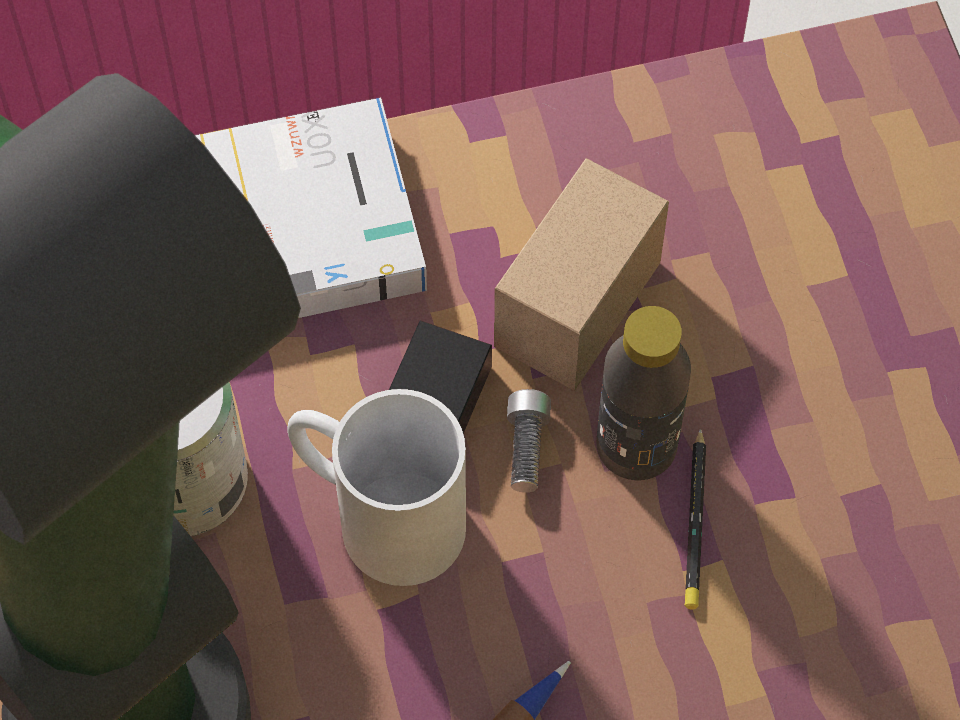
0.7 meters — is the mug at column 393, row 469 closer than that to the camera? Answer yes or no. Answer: no
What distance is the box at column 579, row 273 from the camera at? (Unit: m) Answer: 1.34 meters
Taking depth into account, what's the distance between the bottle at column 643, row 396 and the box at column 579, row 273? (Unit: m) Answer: 0.10 meters
